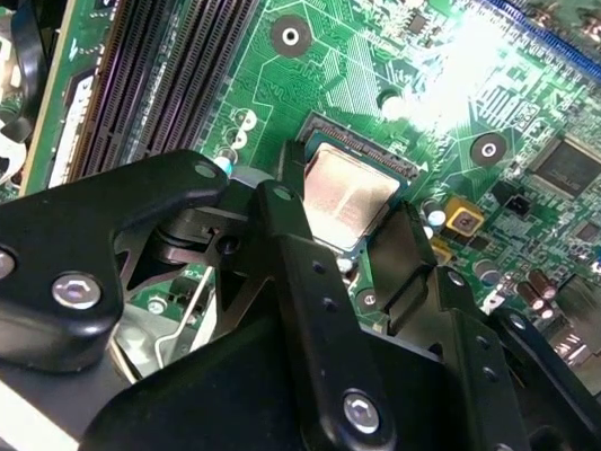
Less than 9.4 centimetres from the camera: is that where the point at 236,131 is? Reply YES or NO.

NO.

Is the point at 370,33 less than 9.4 centimetres out from the lens? Reply YES or NO.

NO.

Check which of the point at 261,386 and the point at 485,210 is farther from the camera.

The point at 485,210.

What depth does the camera see the point at 166,77 at, in cm? Roughly is fine.

Approximately 14 centimetres.

Seen from the camera, which is farther off, the point at 306,289 or the point at 26,130?

The point at 26,130.

Measure the point at 485,210 to the point at 236,131, straight line. Give it in cm. Roughly is fine.

Approximately 9 centimetres.

